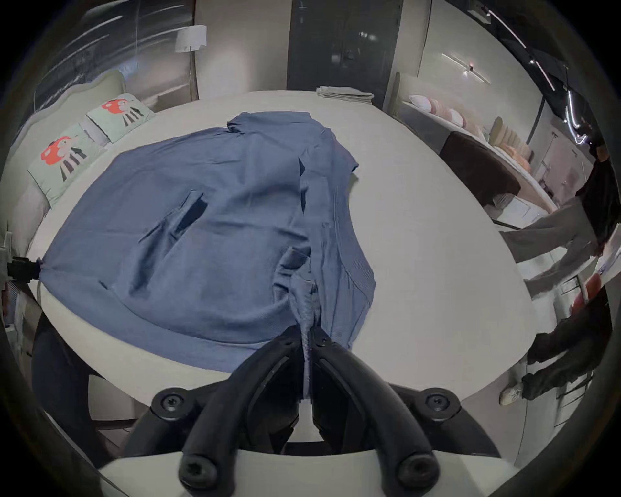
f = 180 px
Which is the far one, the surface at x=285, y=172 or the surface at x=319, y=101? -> the surface at x=319, y=101
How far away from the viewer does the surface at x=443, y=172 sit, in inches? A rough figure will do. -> about 13 inches
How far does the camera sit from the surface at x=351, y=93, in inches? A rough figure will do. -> about 29 inches
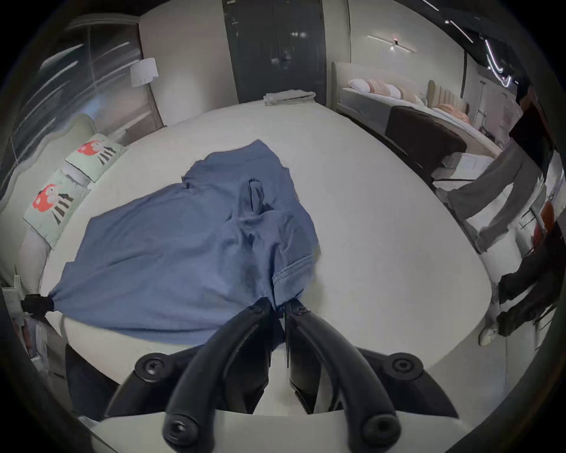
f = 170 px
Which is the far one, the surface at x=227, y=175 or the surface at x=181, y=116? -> the surface at x=181, y=116
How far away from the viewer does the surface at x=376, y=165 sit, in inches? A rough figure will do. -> about 13 inches
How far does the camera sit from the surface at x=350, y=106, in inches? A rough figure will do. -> about 71 inches
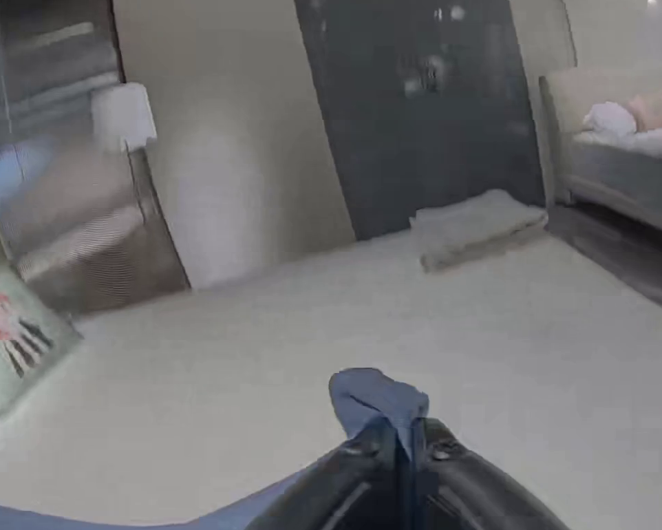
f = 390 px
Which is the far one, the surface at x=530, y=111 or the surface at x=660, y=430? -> the surface at x=530, y=111
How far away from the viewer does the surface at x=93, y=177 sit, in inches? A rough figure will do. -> about 84 inches
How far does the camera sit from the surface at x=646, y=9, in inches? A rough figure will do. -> about 73 inches
